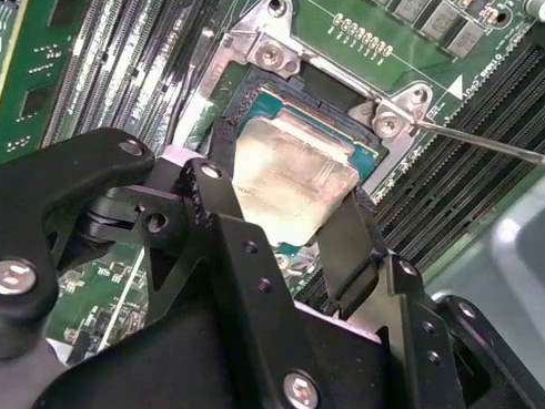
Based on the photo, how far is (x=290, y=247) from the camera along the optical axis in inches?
6.49

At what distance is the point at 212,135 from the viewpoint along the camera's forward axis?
5.36 inches

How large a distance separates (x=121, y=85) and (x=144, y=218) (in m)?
0.063

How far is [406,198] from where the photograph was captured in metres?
0.172

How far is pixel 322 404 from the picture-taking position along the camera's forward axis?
6.2cm

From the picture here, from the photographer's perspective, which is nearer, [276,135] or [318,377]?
[318,377]

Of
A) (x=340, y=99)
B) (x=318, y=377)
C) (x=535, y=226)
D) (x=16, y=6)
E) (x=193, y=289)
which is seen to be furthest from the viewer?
(x=535, y=226)

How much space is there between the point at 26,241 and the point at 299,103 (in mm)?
101

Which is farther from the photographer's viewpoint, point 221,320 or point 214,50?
point 214,50

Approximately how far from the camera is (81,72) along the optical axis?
5.49 inches

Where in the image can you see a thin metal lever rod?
(526, 154)

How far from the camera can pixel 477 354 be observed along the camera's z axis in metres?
0.102

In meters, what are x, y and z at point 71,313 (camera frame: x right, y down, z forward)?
(-0.096, 0.052, 0.206)

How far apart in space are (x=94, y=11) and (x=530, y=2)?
130mm

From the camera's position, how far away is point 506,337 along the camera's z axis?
0.516ft

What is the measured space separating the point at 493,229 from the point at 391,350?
0.114 m

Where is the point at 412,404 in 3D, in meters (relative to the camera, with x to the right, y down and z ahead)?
(0.023, 0.032, 0.072)

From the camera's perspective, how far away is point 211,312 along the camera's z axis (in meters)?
0.076
